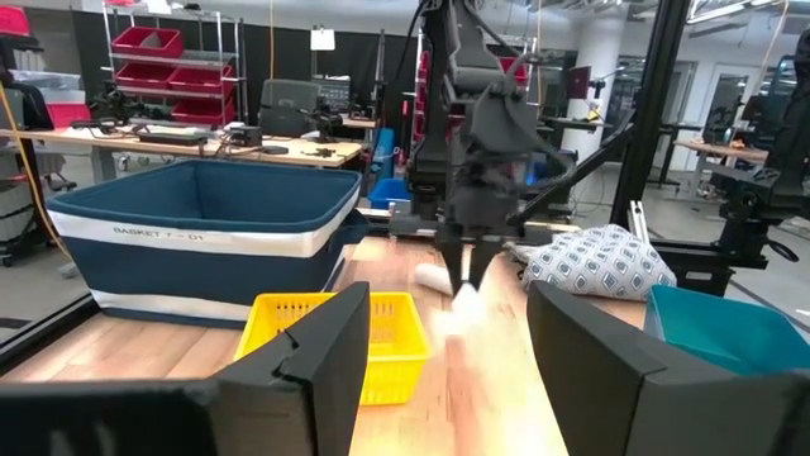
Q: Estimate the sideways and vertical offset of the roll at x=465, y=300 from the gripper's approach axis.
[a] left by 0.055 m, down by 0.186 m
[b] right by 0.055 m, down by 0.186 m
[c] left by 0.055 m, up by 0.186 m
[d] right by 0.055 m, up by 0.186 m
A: b
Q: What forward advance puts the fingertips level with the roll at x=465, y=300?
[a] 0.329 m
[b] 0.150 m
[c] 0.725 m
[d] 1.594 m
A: a
